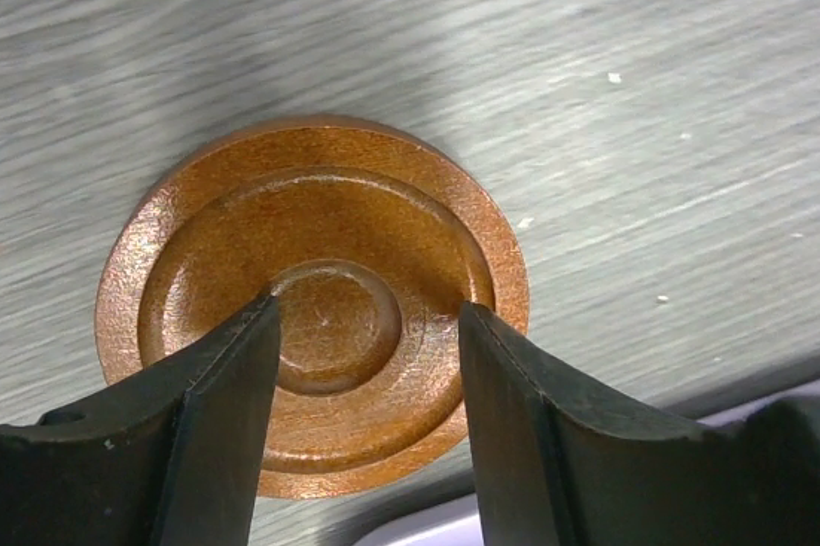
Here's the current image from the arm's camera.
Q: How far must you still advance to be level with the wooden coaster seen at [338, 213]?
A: 1.3 cm
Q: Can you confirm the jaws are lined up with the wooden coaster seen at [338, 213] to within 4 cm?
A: Yes
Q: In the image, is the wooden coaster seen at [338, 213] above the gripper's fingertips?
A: Yes
